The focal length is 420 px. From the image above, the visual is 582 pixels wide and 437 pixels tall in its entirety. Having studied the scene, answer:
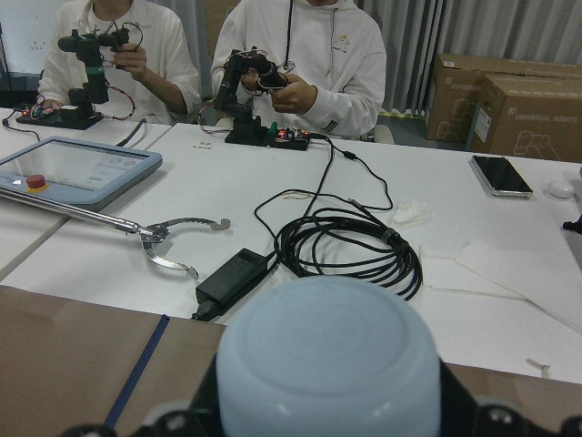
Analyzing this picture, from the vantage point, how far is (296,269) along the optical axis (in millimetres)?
629

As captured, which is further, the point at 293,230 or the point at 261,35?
the point at 261,35

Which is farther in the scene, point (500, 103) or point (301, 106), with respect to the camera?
point (500, 103)

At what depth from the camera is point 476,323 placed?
0.561 m

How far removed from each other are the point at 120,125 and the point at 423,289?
85.3cm

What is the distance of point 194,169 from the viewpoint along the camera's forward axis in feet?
2.937

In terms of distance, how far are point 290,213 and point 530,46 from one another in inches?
112.33

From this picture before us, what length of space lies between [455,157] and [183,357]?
78.8 cm

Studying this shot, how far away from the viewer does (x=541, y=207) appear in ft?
2.628

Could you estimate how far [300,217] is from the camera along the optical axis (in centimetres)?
76.1

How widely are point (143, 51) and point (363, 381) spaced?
4.095 ft

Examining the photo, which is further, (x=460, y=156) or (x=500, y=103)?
(x=500, y=103)

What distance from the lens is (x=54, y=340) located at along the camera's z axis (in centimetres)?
42.9

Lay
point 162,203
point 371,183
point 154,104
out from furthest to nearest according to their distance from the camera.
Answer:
point 154,104 > point 371,183 > point 162,203

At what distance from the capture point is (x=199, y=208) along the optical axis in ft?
2.548

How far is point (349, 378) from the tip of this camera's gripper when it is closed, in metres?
0.060

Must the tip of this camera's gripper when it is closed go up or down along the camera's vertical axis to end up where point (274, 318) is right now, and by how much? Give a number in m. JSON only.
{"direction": "up", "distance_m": 0.028}

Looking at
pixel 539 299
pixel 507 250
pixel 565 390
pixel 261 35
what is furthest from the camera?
pixel 261 35

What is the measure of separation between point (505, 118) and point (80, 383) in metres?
2.405

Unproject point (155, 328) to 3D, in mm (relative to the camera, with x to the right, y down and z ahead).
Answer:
(-144, 115, 444)

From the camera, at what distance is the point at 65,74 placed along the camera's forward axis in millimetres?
1468

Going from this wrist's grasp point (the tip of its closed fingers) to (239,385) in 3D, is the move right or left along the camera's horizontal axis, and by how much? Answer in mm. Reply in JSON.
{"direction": "left", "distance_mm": 25}

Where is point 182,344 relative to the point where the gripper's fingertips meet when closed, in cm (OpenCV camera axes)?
(-12.4, 7.0, 27.0)

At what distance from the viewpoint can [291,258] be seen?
0.649 m

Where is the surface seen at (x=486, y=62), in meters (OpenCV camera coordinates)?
(1.268, -1.025, 2.773)

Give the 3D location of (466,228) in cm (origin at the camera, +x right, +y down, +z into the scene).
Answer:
(30.4, 1.7, 73.9)

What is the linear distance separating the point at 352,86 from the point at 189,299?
0.968m
